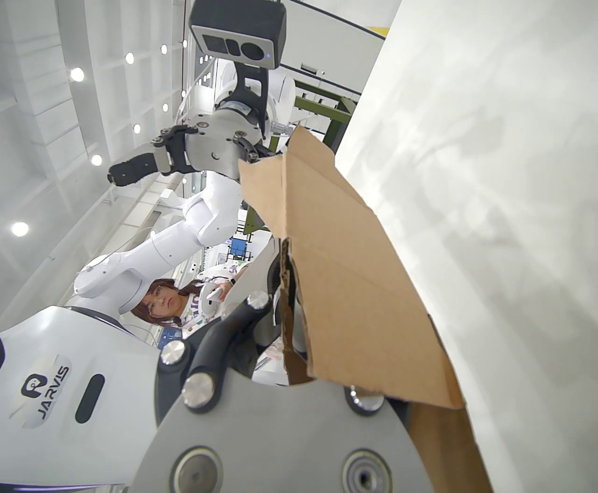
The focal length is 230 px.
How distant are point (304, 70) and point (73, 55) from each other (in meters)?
4.656

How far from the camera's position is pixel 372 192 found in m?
0.381

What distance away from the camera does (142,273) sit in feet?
1.668

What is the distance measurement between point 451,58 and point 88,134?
578.9 centimetres

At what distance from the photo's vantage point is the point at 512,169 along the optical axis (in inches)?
6.86

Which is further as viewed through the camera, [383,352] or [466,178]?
[466,178]

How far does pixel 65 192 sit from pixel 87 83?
1.939 metres

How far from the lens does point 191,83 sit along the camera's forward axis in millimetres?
5646

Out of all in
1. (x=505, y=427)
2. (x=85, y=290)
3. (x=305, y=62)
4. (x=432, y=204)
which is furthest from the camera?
(x=305, y=62)

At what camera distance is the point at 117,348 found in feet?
1.213

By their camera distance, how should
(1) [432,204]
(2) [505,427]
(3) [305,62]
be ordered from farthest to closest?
1. (3) [305,62]
2. (1) [432,204]
3. (2) [505,427]

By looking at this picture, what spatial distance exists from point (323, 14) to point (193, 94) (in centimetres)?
598.8

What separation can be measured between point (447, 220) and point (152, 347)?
0.552m

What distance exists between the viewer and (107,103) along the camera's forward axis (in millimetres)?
3895

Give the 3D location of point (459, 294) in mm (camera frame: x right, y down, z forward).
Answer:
(151, 59, 204)

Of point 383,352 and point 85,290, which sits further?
point 85,290

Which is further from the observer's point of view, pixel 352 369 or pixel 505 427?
pixel 505 427

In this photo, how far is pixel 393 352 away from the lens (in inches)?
2.76

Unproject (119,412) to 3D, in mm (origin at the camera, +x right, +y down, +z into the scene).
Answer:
(-285, 288, 315)

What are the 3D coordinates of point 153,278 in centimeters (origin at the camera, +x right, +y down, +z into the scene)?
(-35.9, 11.6, 53.4)

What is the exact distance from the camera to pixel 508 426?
0.141 m

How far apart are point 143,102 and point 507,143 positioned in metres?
6.423

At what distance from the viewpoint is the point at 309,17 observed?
3.681 feet
